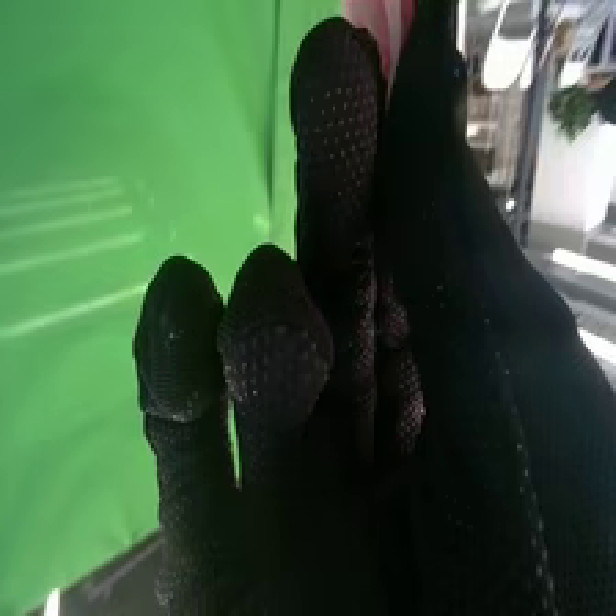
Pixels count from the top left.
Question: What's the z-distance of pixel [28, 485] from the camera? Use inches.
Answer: 40.8 inches.

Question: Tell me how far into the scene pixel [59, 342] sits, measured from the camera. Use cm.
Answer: 98.0 centimetres.

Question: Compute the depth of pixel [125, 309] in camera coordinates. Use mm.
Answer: 1061 millimetres.

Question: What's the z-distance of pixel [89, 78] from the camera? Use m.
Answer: 0.869 metres.

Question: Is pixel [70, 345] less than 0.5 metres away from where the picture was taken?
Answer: No.

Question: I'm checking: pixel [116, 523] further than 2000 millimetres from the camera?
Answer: No.

